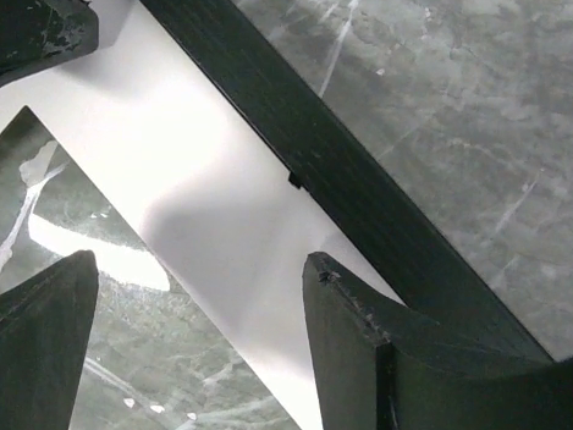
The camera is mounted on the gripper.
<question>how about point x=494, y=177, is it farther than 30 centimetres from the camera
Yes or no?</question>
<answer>No.</answer>
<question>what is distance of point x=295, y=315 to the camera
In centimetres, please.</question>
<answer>16.4 centimetres.</answer>
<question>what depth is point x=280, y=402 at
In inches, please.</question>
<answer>7.2 inches.</answer>
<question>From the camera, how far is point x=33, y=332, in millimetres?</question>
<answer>95 millimetres.</answer>
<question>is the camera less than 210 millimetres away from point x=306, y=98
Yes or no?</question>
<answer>Yes.</answer>
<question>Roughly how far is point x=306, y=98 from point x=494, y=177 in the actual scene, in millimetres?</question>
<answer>63 millimetres.</answer>
